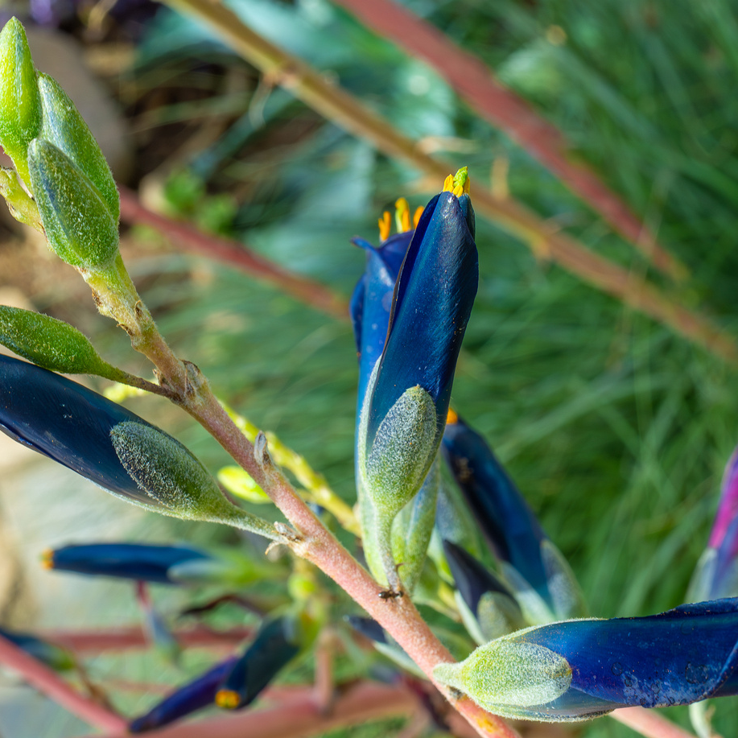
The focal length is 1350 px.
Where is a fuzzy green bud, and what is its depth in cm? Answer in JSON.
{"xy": [14, 95], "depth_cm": 14.7}
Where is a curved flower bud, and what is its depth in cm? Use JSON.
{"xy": [414, 364], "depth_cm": 16.1}
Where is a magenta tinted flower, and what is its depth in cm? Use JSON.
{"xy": [735, 519], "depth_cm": 21.2}
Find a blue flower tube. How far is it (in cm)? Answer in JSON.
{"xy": [657, 659], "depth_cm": 15.2}
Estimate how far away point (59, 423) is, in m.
0.153
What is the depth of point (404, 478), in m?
0.159
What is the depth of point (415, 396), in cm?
16.0
